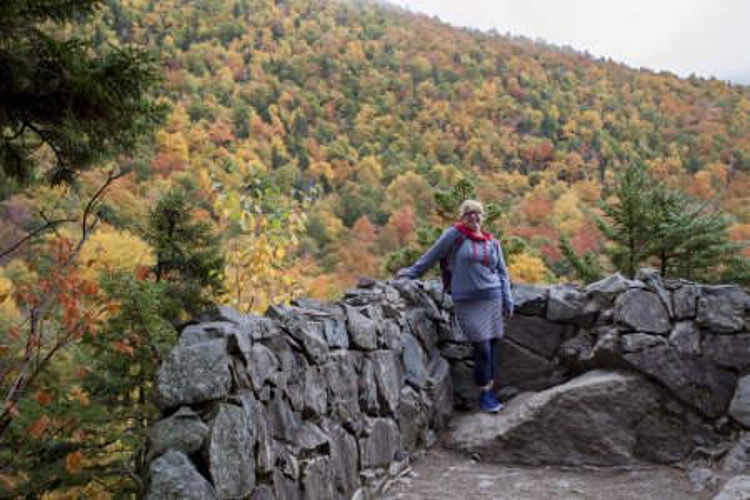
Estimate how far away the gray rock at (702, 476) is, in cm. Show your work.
Endpoints: (687, 476), (719, 476)
True size: about 28.1 cm
Size in the image = 719 - 687 = 32 px
Focal length: about 700 px
Distance = focal length * true size / size in the image = 700 * 28.1 / 32 = 614.7 cm
